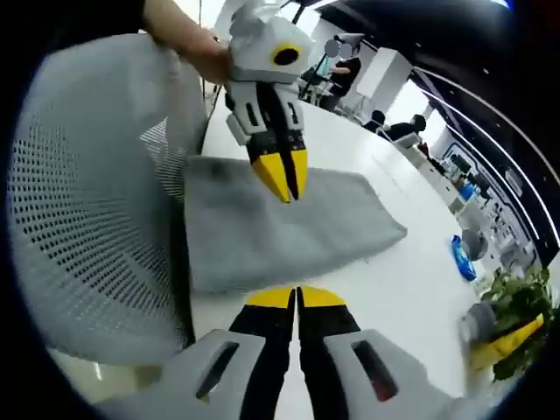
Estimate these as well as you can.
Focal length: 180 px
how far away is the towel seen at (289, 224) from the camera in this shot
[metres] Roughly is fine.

Close to 0.22m.

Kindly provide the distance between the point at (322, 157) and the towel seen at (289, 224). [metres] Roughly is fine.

approx 0.24m

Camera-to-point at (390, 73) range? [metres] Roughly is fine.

The camera is 3.00m from the point at (390, 73).

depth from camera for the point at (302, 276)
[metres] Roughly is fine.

Depth: 0.19m.

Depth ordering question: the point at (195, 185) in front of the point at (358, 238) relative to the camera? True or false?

True

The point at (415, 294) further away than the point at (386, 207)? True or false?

False

